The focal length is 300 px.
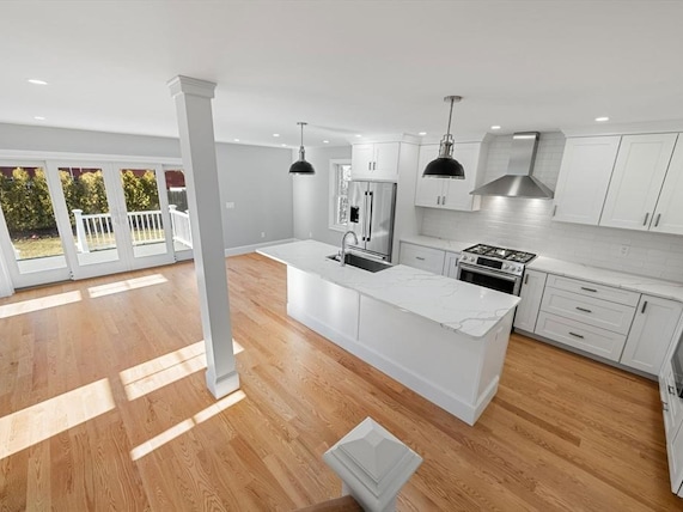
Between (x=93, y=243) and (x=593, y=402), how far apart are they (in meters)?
7.18

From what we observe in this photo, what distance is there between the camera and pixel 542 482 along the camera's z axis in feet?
6.17

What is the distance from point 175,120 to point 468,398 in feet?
14.2

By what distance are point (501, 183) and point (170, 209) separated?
19.0 ft

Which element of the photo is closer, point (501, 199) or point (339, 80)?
point (339, 80)

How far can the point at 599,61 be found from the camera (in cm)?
141

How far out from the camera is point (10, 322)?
3.69 meters

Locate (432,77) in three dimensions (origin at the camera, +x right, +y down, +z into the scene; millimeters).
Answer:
(534, -1047, 1730)

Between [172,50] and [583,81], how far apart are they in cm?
224

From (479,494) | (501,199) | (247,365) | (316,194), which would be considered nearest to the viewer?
(479,494)

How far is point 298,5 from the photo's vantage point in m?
1.04

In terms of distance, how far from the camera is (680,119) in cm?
256

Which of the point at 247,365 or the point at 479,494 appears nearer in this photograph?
the point at 479,494

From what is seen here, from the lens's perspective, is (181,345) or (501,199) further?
(501,199)

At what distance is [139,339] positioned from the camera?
3.39 m

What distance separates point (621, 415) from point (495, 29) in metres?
3.05

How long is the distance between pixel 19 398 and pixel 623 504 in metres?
4.46

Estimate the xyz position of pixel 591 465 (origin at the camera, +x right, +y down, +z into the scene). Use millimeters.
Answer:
(1693, 1420, 1987)

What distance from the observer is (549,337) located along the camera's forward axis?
3370 mm

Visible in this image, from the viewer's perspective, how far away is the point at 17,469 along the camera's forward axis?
194 centimetres

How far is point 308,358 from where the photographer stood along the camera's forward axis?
10.1 feet

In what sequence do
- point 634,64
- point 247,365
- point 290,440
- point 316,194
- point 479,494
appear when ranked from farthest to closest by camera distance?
point 316,194
point 247,365
point 290,440
point 479,494
point 634,64

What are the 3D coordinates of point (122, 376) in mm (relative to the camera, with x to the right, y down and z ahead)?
(-2044, 1125, 2796)
